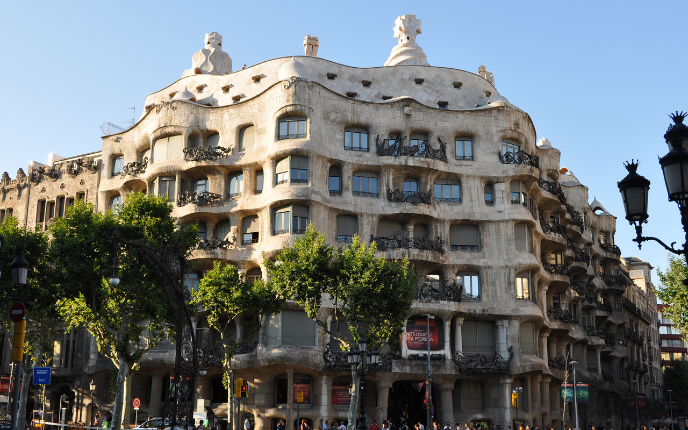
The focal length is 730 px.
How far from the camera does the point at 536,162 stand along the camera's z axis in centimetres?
5103

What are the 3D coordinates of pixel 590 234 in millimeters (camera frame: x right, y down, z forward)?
(23128, 1791, 68062)

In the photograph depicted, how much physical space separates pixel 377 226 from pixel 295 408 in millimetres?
12542

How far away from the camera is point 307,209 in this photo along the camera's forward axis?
1779 inches

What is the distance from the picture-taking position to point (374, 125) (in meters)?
48.8

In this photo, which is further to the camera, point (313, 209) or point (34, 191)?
point (34, 191)

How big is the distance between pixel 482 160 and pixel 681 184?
4109cm

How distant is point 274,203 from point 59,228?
43.5 ft

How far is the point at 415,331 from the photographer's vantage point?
151ft

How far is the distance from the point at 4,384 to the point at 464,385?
2743 centimetres

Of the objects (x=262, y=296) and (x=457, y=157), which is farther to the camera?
(x=457, y=157)

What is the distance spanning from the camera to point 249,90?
52219 mm

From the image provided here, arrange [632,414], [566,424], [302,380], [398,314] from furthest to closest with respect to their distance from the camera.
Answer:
[632,414], [566,424], [302,380], [398,314]

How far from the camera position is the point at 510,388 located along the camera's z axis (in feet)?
153

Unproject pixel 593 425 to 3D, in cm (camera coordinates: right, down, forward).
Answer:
(1938, 1641, 5641)

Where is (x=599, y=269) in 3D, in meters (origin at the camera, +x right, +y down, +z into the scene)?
(24.55, 5.20, 69.81)

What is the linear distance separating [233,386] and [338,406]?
825 cm

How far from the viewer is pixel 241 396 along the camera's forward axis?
36062mm

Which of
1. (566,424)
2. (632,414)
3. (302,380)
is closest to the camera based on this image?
(302,380)

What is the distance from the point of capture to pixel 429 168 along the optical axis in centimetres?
4806

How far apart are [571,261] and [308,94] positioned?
89.6 ft

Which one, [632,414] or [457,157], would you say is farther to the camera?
[632,414]

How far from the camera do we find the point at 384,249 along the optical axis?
151 feet
